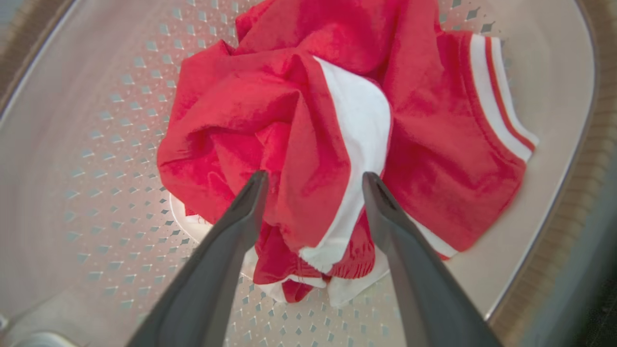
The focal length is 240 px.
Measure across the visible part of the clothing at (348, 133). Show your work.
Real size ≈ 23.4 cm
Edge pixels: (183, 204), (502, 67)
Apparent size = √((502 − 183)² + (204 − 67)²) = 347 px
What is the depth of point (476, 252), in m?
0.127
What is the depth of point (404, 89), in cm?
13.9
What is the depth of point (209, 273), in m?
0.063
